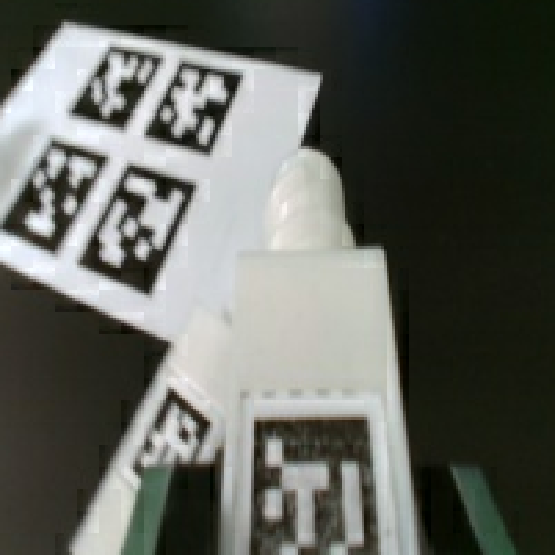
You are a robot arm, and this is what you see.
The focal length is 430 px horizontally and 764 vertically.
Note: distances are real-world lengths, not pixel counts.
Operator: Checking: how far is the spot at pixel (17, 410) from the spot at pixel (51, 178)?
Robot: 95 mm
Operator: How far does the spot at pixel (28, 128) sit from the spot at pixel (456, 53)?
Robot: 270 mm
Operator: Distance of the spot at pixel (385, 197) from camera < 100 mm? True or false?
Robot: false
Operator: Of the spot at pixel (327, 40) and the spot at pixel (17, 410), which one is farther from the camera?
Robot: the spot at pixel (327, 40)
